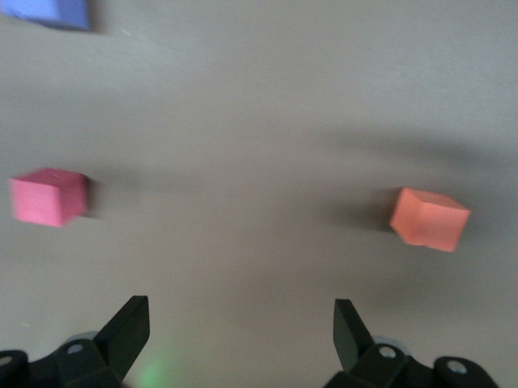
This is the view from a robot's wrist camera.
Is the pinkish-red cube located at [48, 197]'s center x pixel coordinate greater than the orange block located at [430, 217]'s?

no

Suppose an object were set at the exact midpoint of the pinkish-red cube located at [48, 197] and the orange block located at [430, 217]. Would it show up right of the pinkish-red cube located at [48, 197] in the image?

yes

